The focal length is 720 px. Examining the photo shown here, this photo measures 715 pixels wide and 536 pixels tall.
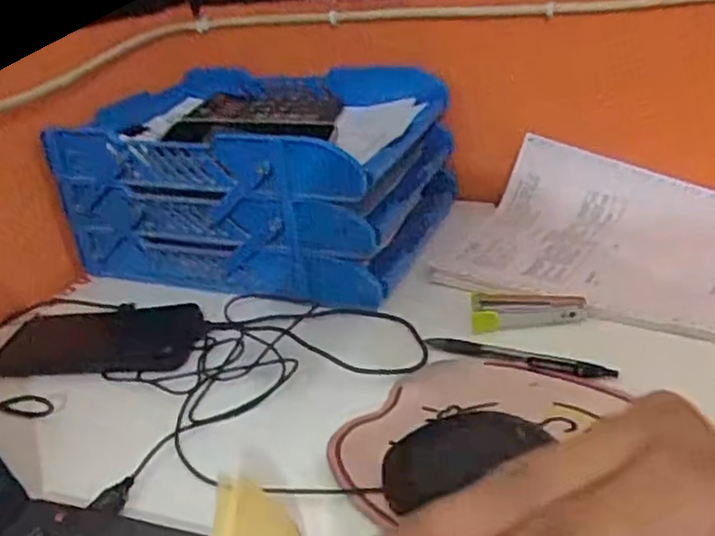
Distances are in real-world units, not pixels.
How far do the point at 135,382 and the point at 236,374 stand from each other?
0.081 metres

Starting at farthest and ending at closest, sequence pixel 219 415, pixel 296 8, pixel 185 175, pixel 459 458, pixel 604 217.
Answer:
pixel 296 8
pixel 604 217
pixel 185 175
pixel 219 415
pixel 459 458

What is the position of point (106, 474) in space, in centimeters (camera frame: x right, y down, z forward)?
(-17.8, 14.6, 50.9)

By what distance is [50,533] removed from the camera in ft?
1.342

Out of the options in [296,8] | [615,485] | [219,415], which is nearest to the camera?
[615,485]

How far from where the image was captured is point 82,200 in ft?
2.310

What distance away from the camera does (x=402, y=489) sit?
1.370 ft

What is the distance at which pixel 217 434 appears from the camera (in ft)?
1.622

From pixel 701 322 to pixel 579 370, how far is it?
0.390ft

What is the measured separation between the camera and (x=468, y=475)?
0.409m

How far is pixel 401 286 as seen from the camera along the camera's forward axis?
2.194 feet

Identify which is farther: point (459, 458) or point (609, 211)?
point (609, 211)

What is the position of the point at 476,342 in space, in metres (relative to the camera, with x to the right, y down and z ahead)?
(0.095, 0.059, 0.572)

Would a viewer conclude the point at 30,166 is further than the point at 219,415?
Yes

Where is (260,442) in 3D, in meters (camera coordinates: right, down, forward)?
(-0.065, 0.117, 0.482)

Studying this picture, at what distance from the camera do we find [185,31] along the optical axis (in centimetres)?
91.1

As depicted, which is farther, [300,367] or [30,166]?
[30,166]

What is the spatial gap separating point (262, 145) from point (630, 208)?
0.388 meters

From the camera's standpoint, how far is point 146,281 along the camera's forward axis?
724 mm

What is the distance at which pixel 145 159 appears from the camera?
0.660 m

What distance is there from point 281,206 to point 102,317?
199 mm

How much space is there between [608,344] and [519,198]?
0.238m

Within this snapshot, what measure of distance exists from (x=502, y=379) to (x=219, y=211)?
296 millimetres
